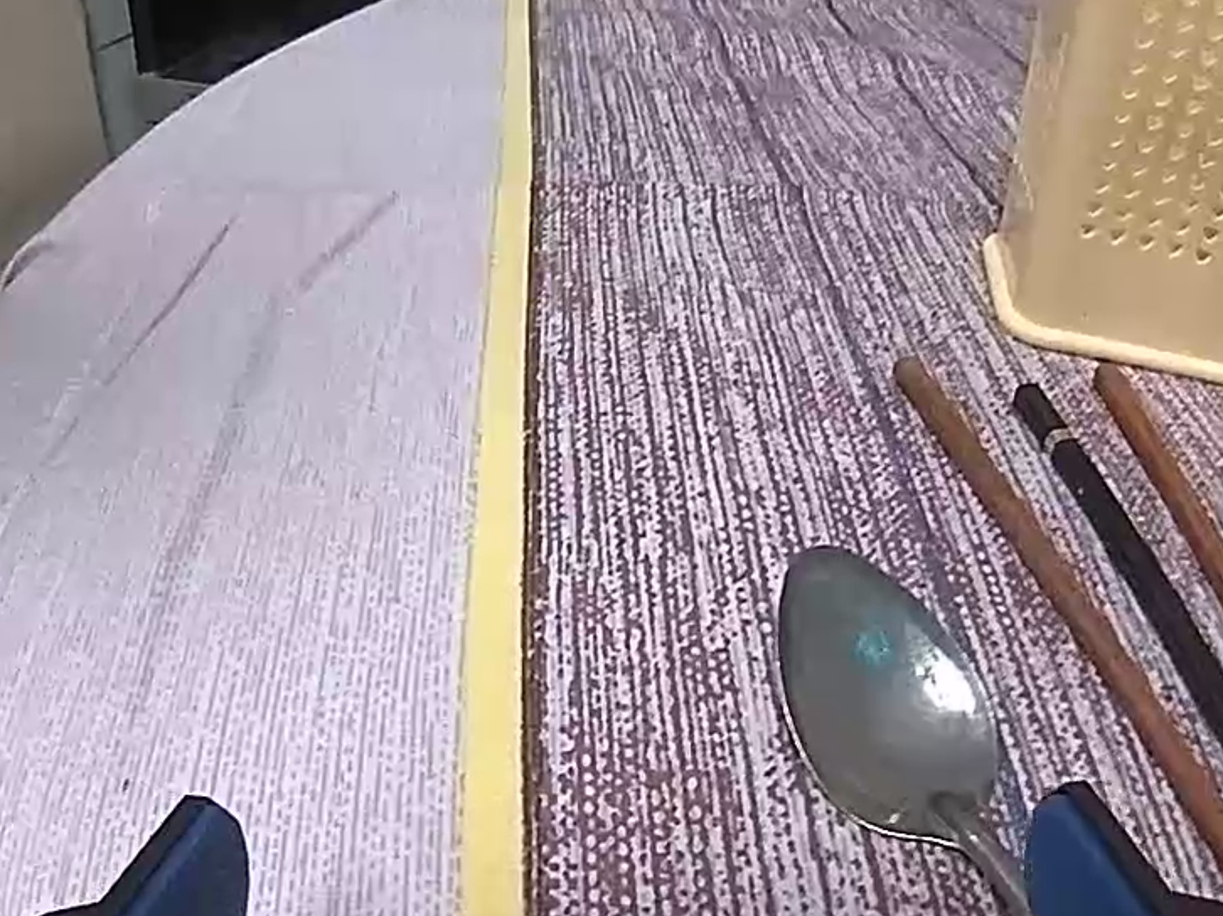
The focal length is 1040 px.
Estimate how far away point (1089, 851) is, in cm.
9.6
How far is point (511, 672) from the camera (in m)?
0.186
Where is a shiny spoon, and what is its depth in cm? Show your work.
Position in the image: (881, 701)
Edges: (827, 795), (988, 703)
Size in pixels = √((988 − 827)² + (795 − 703)²) = 185 px
True size ≈ 3.1 cm
Distance = focal length × true size ÷ size in pixels = 1040 × 3.1 ÷ 185 = 17.4 cm
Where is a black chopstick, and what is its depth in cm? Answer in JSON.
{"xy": [1134, 556], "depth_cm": 20.9}
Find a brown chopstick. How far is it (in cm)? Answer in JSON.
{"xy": [1190, 777], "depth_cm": 16.9}
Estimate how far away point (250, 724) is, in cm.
17.4
